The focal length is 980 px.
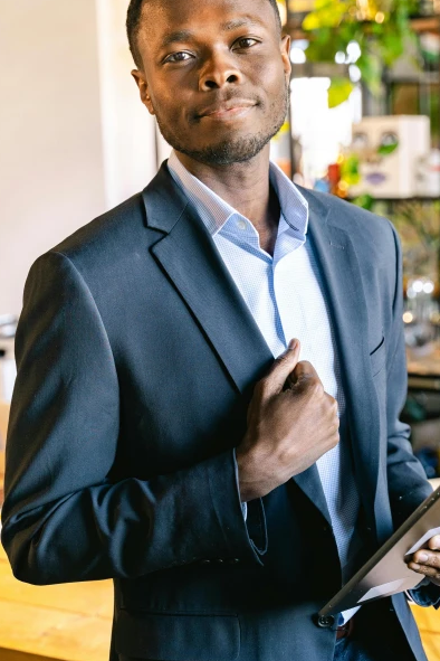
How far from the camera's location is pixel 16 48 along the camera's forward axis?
455 cm

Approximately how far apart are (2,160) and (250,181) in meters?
3.58

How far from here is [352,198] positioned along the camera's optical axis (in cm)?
421

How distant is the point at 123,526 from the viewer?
3.64 ft

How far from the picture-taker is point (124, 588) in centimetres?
123

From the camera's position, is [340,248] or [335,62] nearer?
[340,248]

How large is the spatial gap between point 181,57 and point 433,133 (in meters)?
5.05

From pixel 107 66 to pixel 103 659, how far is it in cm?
321

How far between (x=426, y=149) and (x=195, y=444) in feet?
11.0

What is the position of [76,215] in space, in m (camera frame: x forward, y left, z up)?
(4.55, 0.66, 0.53)

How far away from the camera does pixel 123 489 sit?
1.14 m

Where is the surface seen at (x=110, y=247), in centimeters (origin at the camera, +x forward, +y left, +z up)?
(118, 13, 10)

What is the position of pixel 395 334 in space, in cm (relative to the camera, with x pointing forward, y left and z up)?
(151, -27, -1)

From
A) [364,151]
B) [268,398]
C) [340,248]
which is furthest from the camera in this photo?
[364,151]

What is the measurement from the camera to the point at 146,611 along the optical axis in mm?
1192

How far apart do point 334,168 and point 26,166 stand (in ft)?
4.76

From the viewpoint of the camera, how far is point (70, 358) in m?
1.13

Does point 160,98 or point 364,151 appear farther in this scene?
point 364,151

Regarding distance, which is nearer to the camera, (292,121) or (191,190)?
(191,190)

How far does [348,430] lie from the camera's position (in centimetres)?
129

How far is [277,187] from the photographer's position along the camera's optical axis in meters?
1.39

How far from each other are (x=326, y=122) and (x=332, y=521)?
5.36 m

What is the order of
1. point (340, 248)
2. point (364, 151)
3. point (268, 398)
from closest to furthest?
point (268, 398) < point (340, 248) < point (364, 151)
